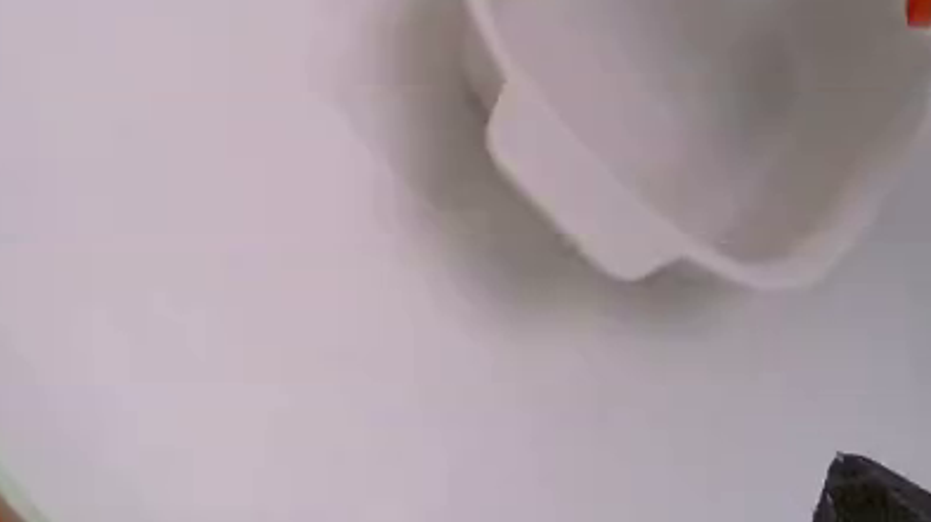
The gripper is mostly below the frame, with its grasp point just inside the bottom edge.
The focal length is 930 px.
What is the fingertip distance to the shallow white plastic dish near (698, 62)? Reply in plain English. Approximately 28.4 cm.
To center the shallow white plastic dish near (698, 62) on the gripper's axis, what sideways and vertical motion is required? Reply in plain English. Move the gripper 12.3 cm right and 3.9 cm down.
